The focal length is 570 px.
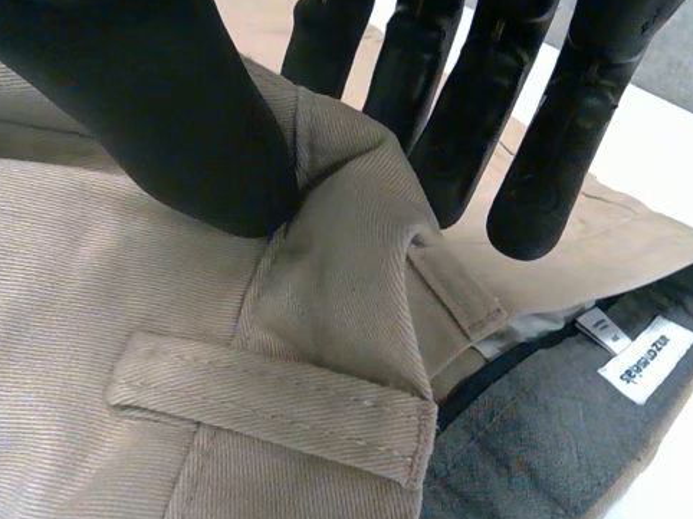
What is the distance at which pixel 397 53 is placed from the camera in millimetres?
136

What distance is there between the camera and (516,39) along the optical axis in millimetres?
118

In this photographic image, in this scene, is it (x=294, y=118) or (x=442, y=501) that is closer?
(x=294, y=118)

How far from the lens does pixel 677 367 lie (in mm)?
206

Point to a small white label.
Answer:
(646, 360)

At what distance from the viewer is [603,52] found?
0.348ft

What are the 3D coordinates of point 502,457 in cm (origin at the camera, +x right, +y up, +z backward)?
(4.3, -5.5, -15.8)

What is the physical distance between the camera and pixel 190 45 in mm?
67

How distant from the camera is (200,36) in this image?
0.07 metres

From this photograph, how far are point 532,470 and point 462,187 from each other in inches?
3.29

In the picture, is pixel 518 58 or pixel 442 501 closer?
pixel 518 58

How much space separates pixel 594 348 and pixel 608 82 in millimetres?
122

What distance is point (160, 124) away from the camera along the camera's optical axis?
7.3cm

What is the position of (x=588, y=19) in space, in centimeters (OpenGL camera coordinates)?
(4.5, 4.5, -10.4)

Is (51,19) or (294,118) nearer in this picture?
(51,19)

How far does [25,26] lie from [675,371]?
0.22 m

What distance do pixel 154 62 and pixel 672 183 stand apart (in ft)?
1.34

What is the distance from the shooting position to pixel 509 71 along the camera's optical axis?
0.394 feet
